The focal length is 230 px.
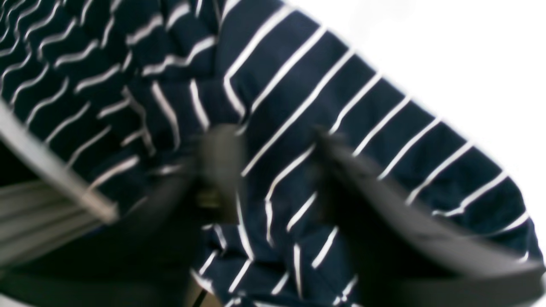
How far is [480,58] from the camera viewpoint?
0.558 ft

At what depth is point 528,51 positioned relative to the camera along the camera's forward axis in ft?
0.545

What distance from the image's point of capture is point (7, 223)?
0.211 metres

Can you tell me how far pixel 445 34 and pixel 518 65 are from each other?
5.8cm

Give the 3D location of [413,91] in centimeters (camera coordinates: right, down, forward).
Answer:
(10.7, -4.8, 17.7)

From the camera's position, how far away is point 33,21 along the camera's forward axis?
20.2 cm

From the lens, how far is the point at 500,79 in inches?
6.70

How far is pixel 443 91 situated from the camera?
17.5 centimetres

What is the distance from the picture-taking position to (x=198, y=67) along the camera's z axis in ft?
0.589

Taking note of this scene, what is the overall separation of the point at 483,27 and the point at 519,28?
2.5cm

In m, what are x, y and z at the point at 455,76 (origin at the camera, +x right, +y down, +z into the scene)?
(0.136, -0.058, 0.173)

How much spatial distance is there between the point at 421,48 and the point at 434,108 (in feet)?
0.150

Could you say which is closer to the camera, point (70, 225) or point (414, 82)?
point (414, 82)

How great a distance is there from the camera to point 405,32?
0.173 m

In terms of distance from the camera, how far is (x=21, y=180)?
241 millimetres

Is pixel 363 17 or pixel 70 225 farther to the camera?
pixel 70 225

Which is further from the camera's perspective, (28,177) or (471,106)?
(28,177)

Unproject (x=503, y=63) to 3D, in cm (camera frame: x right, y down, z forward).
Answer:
(16.9, -6.6, 16.9)

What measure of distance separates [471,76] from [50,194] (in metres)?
0.412

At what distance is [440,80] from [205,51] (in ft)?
0.586

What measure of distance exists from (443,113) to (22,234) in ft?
1.274
